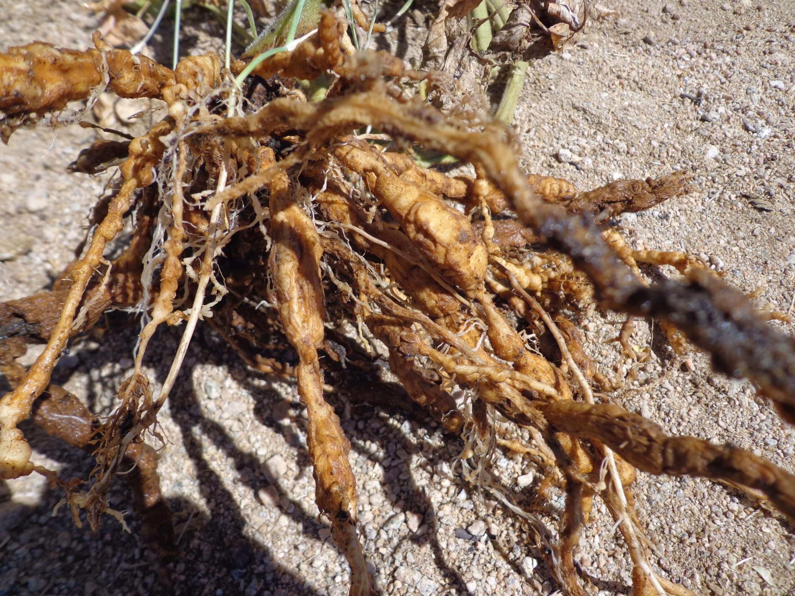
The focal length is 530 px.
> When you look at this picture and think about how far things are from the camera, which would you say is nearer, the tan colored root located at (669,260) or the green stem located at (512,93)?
the tan colored root
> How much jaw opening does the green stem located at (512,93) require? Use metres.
around 0.007 m
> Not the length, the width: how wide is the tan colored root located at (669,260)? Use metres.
around 0.005 m
